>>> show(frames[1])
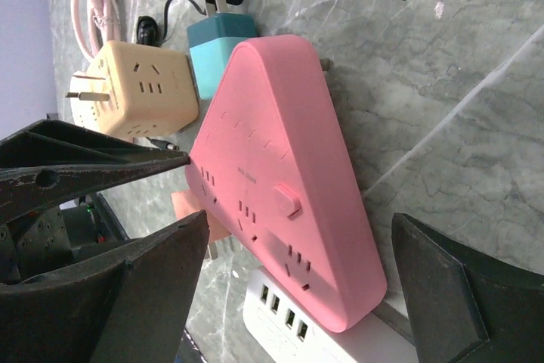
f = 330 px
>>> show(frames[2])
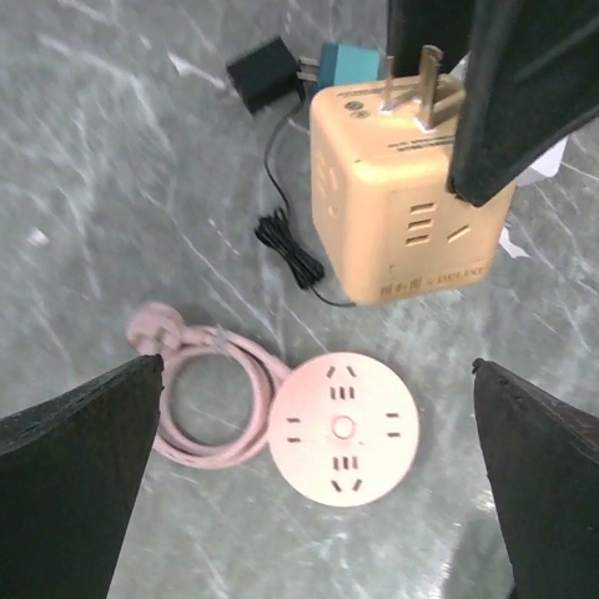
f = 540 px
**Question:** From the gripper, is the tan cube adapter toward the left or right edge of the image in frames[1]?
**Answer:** left

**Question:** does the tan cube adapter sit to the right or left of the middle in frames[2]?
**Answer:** right

